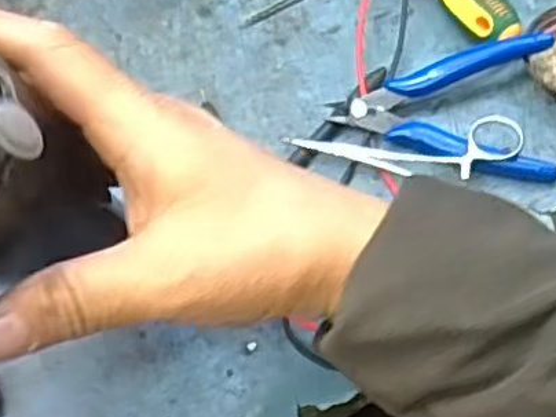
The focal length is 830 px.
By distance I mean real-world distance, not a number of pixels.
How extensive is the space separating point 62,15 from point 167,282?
0.969 feet

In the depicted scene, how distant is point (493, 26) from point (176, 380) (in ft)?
0.812

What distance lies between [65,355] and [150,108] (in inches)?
6.70

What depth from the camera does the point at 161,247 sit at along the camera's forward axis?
11.14 inches

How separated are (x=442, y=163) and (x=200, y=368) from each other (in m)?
0.157

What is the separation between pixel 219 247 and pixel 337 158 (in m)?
0.173

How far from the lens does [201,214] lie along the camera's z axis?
286mm

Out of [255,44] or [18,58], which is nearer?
[18,58]

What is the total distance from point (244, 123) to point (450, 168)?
11.9 centimetres

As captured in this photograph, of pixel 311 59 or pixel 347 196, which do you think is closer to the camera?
pixel 347 196

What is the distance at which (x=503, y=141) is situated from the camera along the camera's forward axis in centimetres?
44.0

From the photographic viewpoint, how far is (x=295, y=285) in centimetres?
29.3

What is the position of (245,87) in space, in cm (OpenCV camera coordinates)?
(-1.7, -6.9, 48.0)

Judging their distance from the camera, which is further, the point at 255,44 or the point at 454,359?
the point at 255,44

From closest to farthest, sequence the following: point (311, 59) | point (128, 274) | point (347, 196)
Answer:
point (128, 274)
point (347, 196)
point (311, 59)

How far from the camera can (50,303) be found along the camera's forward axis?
0.927ft

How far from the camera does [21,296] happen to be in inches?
11.14

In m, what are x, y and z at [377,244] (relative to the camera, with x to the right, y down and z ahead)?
(0.036, 0.013, 0.293)

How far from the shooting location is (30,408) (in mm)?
411

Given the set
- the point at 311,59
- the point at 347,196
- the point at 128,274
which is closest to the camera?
the point at 128,274

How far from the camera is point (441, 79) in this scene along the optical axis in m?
0.439

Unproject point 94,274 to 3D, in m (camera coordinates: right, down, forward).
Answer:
(-0.058, 0.021, 0.283)

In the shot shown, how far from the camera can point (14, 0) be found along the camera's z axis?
535mm
